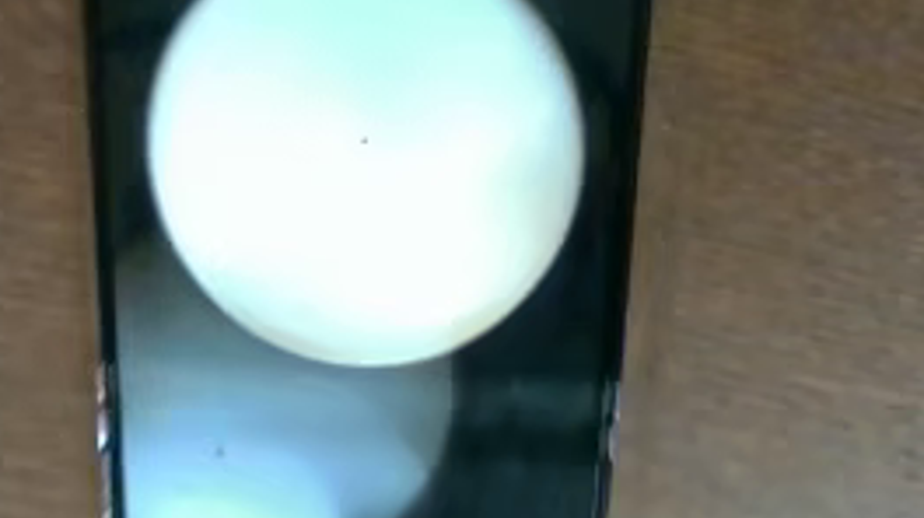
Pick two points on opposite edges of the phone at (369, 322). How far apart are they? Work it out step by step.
Physical span ≈ 7.0 cm
Endpoints: (103, 322), (621, 322)
Apparent span = 621 - 103 = 518 px
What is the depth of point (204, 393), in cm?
15.7
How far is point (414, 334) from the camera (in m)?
0.155
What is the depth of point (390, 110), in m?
0.146
